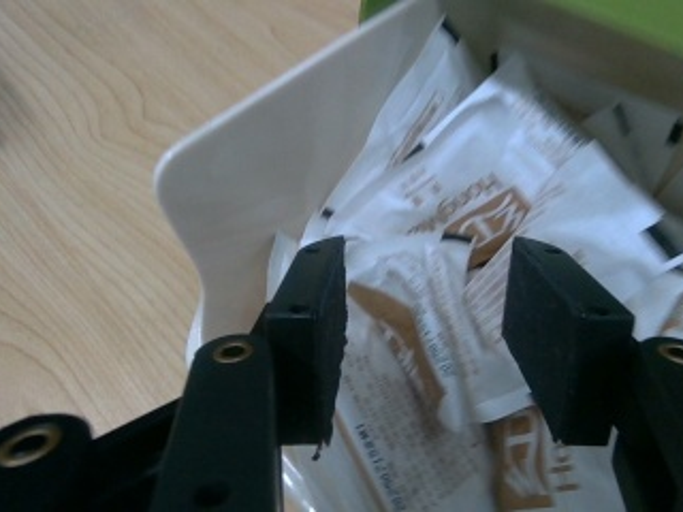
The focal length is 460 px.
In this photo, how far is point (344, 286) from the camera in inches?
4.67

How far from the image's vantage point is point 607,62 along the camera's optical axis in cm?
12.3

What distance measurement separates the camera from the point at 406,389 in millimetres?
110

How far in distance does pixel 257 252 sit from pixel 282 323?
67 millimetres

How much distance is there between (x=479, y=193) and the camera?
13.2cm

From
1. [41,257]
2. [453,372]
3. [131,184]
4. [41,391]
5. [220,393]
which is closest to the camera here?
[220,393]

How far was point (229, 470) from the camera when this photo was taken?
0.167 ft

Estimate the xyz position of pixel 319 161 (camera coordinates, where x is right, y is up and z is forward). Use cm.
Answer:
(-0.6, 2.7, 13.3)

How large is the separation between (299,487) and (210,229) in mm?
67

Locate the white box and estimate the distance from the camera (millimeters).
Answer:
(250, 182), 122 millimeters

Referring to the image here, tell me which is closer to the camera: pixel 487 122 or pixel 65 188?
pixel 487 122

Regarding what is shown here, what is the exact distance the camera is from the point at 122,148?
0.268m

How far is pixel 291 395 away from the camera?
7.7 centimetres

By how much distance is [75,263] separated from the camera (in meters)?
0.227

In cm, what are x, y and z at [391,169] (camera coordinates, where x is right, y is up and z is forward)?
(1.6, 2.6, 14.1)

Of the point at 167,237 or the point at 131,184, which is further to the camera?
the point at 131,184

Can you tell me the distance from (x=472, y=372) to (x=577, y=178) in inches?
2.43

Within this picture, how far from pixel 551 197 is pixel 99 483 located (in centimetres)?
11.6
